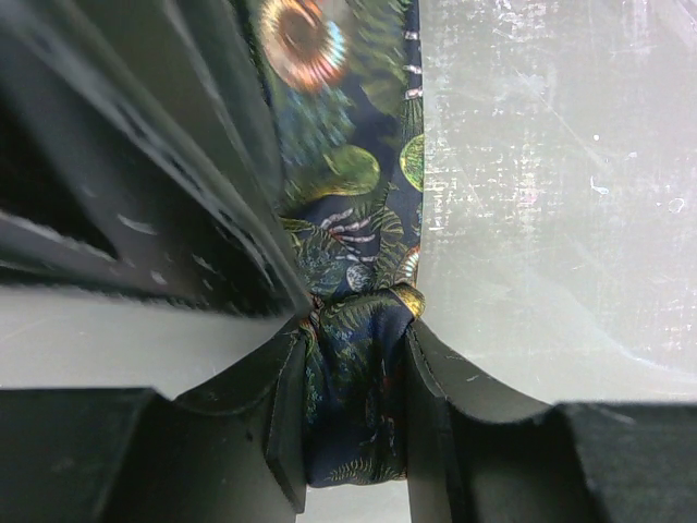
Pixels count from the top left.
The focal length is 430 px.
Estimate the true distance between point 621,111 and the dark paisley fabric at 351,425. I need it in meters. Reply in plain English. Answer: The actual distance between point 621,111 and the dark paisley fabric at 351,425 is close to 0.127m.
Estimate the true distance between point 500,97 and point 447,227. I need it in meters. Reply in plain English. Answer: The actual distance between point 500,97 and point 447,227 is close to 0.044m.
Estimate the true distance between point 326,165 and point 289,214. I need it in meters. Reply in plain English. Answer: The actual distance between point 326,165 and point 289,214 is close to 0.019m.
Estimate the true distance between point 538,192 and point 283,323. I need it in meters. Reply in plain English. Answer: The actual distance between point 538,192 and point 283,323 is close to 0.097m.
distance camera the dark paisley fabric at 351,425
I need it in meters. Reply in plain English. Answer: The z-distance from the camera to the dark paisley fabric at 351,425 is 0.121m.
